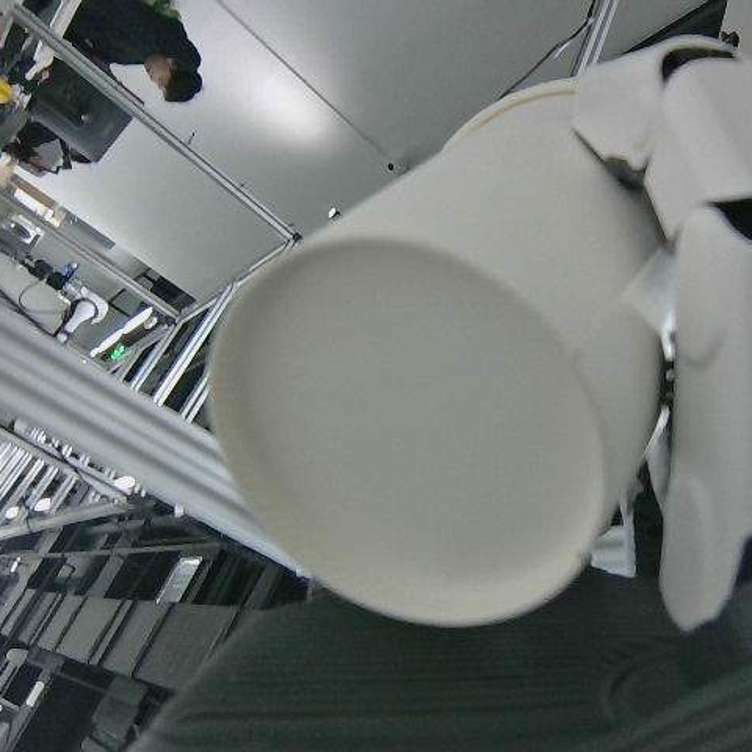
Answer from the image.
What would you say the width of the white cup is (centimetres)? Just the number. Answer: 7.5
How far from the camera would you say the white cup is (centimetres)? Just the number. Answer: 9.8
